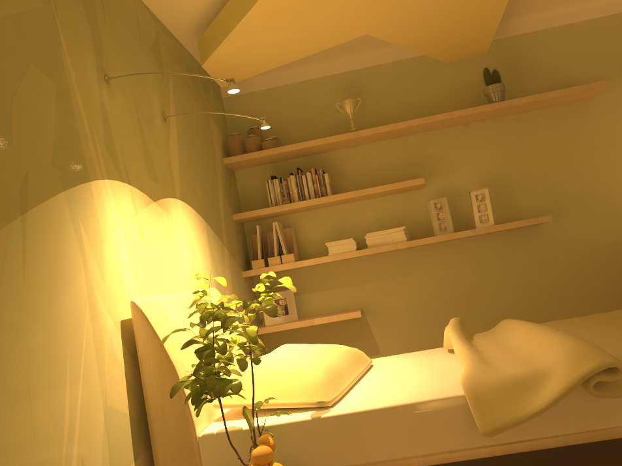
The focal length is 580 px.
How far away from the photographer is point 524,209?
4.05 meters

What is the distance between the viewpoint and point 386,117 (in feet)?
13.8

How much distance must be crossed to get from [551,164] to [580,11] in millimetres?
1116

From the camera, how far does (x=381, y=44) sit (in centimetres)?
412

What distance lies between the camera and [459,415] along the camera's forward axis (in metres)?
1.92

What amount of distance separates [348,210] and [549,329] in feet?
7.02

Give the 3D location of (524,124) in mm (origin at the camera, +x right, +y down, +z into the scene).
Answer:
(1514, -770, 4074)

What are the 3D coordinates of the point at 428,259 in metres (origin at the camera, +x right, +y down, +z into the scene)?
(0.83, 0.19, 4.11)

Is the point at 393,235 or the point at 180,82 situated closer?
the point at 180,82

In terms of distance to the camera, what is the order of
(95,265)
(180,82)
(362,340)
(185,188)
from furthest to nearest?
(362,340) → (180,82) → (185,188) → (95,265)

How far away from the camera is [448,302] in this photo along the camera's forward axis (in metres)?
4.08

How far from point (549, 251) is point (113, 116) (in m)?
3.03

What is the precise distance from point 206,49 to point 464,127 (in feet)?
6.33

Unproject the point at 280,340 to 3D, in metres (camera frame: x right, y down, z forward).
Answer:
(-0.22, 0.78, 4.21)

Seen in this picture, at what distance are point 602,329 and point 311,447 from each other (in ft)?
4.37

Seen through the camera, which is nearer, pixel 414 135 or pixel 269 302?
pixel 269 302

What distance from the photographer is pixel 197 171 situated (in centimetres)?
338

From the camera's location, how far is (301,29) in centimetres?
305

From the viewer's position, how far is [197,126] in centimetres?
356

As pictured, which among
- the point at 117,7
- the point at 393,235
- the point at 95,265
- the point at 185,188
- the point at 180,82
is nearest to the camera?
the point at 95,265

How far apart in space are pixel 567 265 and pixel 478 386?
2.44 metres

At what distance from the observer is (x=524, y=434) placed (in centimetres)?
190

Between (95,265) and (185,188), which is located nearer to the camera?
(95,265)
